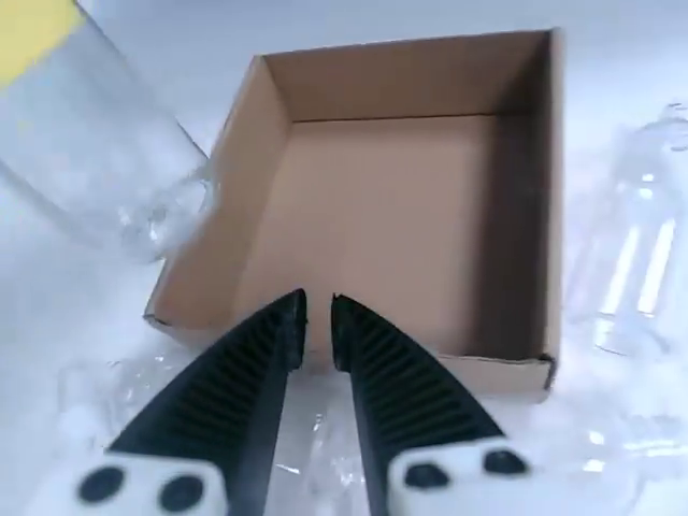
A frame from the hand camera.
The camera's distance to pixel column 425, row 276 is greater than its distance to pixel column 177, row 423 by 148 mm.
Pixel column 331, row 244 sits 262 mm from the camera.
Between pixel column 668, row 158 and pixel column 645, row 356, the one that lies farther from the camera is pixel column 668, row 158.
